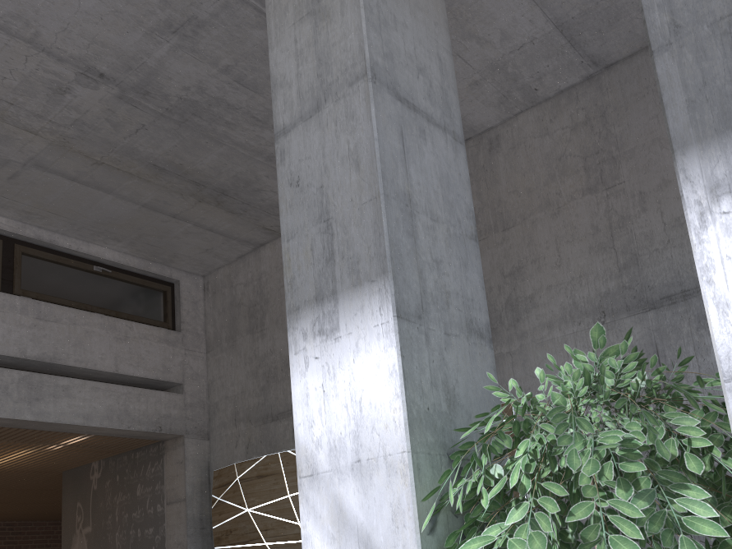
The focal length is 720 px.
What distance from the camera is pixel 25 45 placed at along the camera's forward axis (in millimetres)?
4920

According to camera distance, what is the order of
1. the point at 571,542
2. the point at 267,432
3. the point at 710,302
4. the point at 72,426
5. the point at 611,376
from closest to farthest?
1. the point at 710,302
2. the point at 611,376
3. the point at 571,542
4. the point at 72,426
5. the point at 267,432

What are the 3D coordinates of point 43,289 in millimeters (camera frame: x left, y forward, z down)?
(3051, 6944, 154)

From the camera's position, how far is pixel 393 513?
1727 millimetres

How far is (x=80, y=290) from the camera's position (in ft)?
23.8

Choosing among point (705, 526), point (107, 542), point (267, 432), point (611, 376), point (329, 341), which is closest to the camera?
point (705, 526)

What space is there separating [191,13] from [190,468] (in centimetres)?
446

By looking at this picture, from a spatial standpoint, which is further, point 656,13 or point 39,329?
point 39,329

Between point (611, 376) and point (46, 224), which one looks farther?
point (46, 224)

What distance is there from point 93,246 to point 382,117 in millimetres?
5949

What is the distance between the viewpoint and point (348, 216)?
82.3 inches

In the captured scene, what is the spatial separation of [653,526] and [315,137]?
58.1 inches

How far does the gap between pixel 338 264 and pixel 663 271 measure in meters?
3.53

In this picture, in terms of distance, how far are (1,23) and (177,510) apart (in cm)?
464

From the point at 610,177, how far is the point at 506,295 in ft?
3.70

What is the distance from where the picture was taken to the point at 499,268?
5.78 metres

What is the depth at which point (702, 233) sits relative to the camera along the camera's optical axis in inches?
55.9

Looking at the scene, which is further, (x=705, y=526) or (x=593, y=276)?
(x=593, y=276)

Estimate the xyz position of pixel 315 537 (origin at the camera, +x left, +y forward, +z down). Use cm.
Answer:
(14, 187, 71)

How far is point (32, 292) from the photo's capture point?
22.4 feet

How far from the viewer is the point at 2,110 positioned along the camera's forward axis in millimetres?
5469

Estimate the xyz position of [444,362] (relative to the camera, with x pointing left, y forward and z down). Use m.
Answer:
(-0.22, 2.00, 0.25)

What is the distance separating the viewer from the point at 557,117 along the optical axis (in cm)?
580
